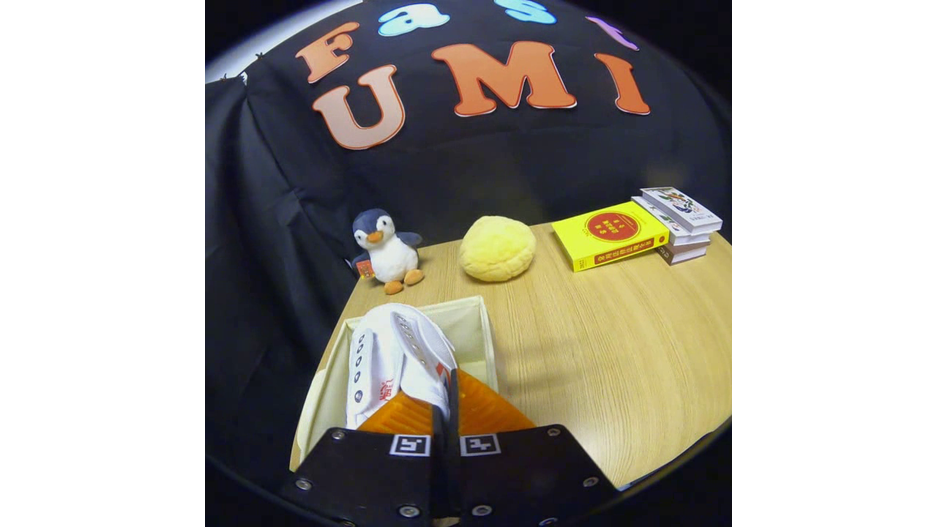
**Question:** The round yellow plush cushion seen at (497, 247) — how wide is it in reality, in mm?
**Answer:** About 155mm

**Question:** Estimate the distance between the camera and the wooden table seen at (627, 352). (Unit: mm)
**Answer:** About 292mm

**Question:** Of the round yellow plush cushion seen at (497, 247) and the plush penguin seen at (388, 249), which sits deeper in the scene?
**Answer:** The plush penguin

